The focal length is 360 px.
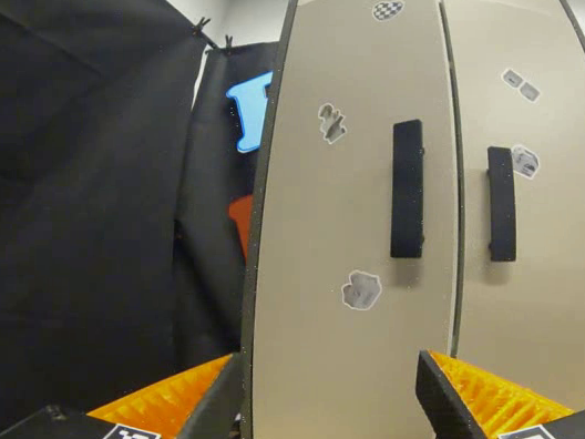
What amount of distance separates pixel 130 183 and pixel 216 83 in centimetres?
55.3

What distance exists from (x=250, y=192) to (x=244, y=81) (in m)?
0.466

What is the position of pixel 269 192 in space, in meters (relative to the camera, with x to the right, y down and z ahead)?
(-0.028, -0.037, 0.438)

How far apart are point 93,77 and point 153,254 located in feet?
1.914

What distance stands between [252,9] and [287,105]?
2023 mm

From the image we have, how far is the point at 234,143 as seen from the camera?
3.787 feet

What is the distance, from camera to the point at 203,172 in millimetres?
1128

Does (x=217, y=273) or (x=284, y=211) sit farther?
(x=217, y=273)

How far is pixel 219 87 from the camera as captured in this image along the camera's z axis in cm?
120.3

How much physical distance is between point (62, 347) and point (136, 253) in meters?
0.375

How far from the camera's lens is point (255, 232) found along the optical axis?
0.441 m

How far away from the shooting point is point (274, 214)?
1.404 feet

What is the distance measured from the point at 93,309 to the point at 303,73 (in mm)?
777

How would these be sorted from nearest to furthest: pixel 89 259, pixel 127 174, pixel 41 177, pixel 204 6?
1. pixel 41 177
2. pixel 89 259
3. pixel 127 174
4. pixel 204 6

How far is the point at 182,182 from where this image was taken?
1119mm

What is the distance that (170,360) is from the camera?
0.989m

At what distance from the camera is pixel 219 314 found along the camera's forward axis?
3.484ft

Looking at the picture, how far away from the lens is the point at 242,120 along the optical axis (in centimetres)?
114.2

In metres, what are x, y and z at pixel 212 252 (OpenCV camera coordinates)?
(-0.248, 0.114, 1.081)

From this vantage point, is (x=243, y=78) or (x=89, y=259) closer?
(x=89, y=259)

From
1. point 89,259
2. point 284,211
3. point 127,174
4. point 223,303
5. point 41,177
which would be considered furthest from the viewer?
point 223,303

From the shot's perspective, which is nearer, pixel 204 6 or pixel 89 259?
pixel 89 259

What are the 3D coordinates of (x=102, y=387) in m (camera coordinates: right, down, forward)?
(-0.514, 0.496, 0.743)
